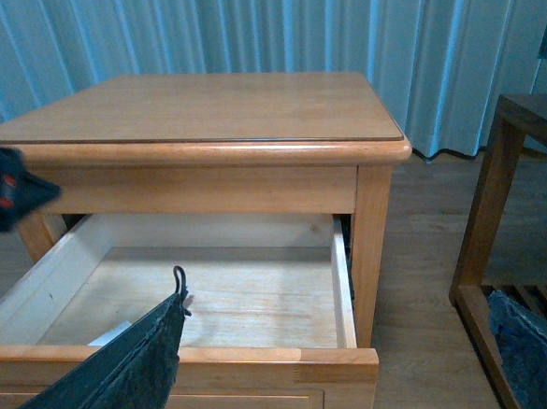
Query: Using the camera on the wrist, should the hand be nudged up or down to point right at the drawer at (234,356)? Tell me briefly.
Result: Down, toward the drawer at (234,356).
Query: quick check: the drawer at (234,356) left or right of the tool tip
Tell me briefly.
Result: Left for the drawer at (234,356).
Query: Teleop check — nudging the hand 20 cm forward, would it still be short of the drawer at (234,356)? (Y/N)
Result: N
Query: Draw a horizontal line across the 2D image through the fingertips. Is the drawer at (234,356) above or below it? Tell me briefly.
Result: In the 2D image, the drawer at (234,356) is below the fingertips.
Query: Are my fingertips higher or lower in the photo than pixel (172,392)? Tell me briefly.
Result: The fingertips are higher in the photo.
